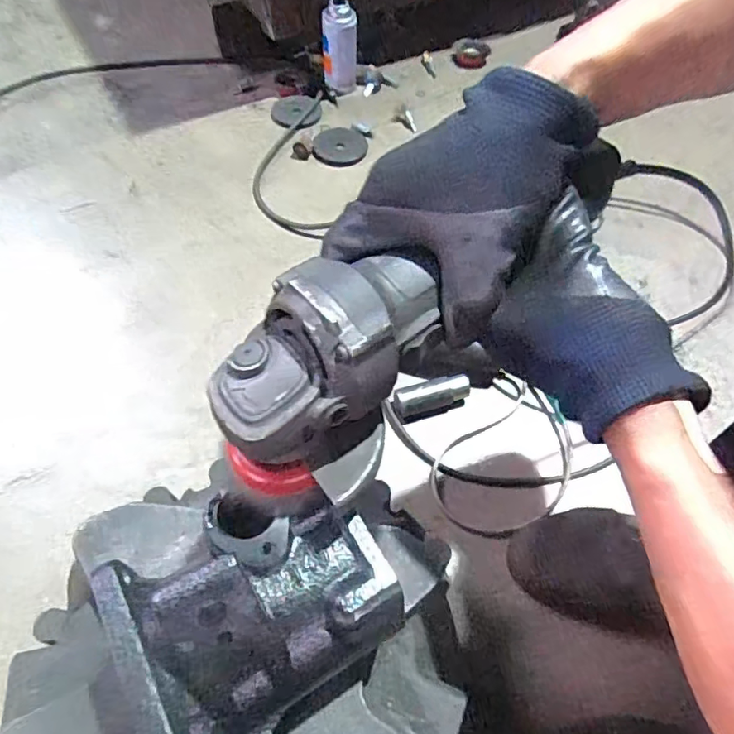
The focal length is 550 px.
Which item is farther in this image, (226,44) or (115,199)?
(226,44)

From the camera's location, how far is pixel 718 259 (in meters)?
0.80

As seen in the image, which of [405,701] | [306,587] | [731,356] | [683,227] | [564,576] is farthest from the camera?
[683,227]

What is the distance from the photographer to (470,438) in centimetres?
63.0

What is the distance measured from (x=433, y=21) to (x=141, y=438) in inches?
37.91

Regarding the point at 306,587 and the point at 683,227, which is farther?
the point at 683,227

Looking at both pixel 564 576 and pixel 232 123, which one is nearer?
pixel 564 576

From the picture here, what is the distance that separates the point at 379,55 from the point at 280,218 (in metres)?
0.48

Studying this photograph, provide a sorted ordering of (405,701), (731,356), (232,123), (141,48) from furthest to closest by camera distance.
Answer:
(141,48), (232,123), (731,356), (405,701)

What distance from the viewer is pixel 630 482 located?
0.24m

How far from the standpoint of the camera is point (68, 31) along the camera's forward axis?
1.12 meters

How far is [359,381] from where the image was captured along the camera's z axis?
0.25 m

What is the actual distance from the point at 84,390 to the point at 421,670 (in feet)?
1.69

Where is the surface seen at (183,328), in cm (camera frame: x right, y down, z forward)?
(-23.5, -5.1, 71.4)

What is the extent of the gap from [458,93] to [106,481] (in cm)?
89.4

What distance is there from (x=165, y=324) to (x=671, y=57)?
2.024 ft

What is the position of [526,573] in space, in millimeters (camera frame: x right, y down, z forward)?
(161, 206, 543)

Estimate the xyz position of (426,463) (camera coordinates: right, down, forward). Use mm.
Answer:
(69, 109, 614)

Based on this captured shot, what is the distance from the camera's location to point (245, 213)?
0.84 metres

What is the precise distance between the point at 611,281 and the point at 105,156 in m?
0.88

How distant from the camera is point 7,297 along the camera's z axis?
29.36 inches

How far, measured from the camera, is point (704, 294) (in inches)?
29.90

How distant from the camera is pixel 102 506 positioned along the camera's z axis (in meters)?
0.60
